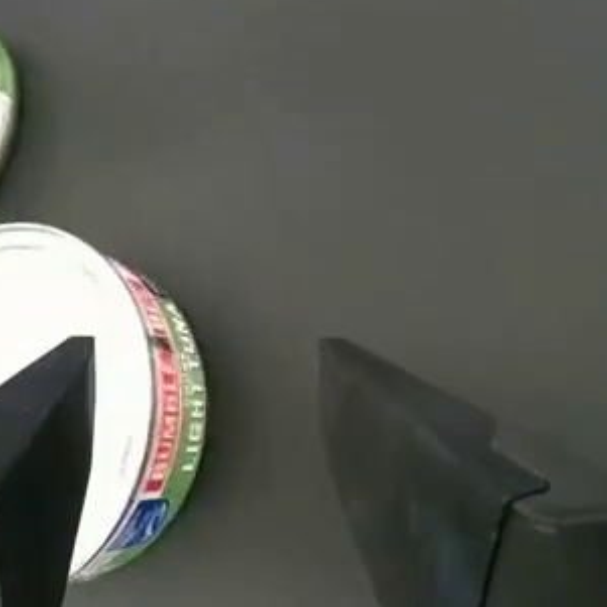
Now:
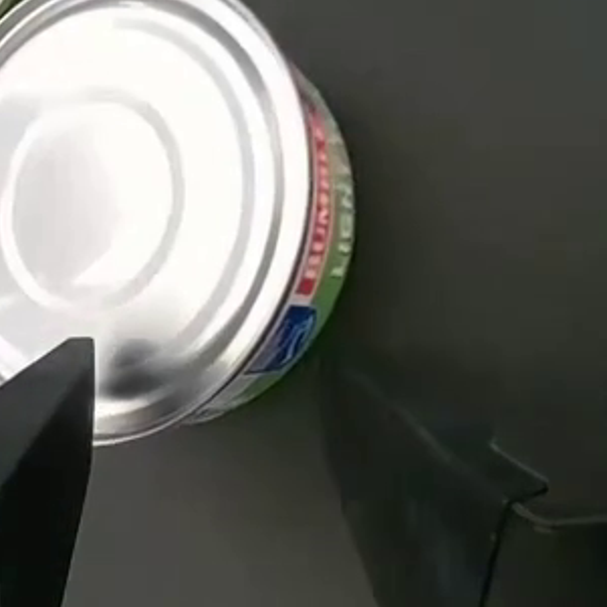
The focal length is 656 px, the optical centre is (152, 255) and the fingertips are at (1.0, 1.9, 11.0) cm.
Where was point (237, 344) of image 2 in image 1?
[102, 522]
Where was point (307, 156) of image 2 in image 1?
[151, 375]
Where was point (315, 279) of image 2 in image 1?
[163, 478]
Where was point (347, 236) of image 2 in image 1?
[196, 440]
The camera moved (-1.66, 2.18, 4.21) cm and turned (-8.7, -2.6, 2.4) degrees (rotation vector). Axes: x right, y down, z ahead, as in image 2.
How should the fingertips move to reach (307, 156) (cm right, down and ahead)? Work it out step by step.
Match in image 1: (151, 375)
Lens distortion: small
With the camera's turn undone = (151, 375) rotated by (8.7, 2.6, -2.4) degrees = (183, 273)
Parallax in x = 183 − 307 = -124 px
Pixels from centre = 183 − 152 = 31 px
Depth = (focal length × move right − pixels from centre × move ahead) ÷ parallax = (656 × (-1.66) − 31 × 4.21) ÷ (-124) = (-1088.96 − 130.51) ÷ (-124) = -1219.47 ÷ (-124) = 9.8 cm
Right of the camera = (x − centre x) × depth ÷ focal length = (307 − 152) × 9.8 ÷ 656 = 2.3 cm
Down from the camera = (y − centre y) × depth ÷ focal length = (156 − 255) × 9.8 ÷ 656 = -1.5 cm
From the fingertips = (right, down, depth) − fingertips = (2.3, -1.5, 9.8) − (1.0, 1.9, 11.0) = (1.3, -3.4, -1.2) cm
Between the fingers? no
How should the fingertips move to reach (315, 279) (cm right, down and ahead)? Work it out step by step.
Match in image 1: (163, 478)
Lens distortion: small
With the camera's turn undone = (163, 478) rotated by (8.7, 2.6, -2.4) degrees = (199, 371)
Parallax in x = 199 − 315 = -116 px
Pixels from centre = 199 − 152 = 47 px
Depth = (focal length × move right − pixels from centre × move ahead) ÷ parallax = (656 × (-1.66) − 47 × 4.21) ÷ (-116) = (-1088.96 − 197.87) ÷ (-116) = -1286.83 ÷ (-116) = 11.1 cm
Right of the camera = (x − centre x) × depth ÷ focal length = (315 − 152) × 11.1 ÷ 656 = 2.8 cm
Down from the camera = (y − centre y) × depth ÷ focal length = (279 − 255) × 11.1 ÷ 656 = 0.4 cm
From the fingertips = (right, down, depth) − fingertips = (2.8, 0.4, 11.1) − (1.0, 1.9, 11.0) = (1.8, -1.5, 0.1) cm
Between the fingers? maybe
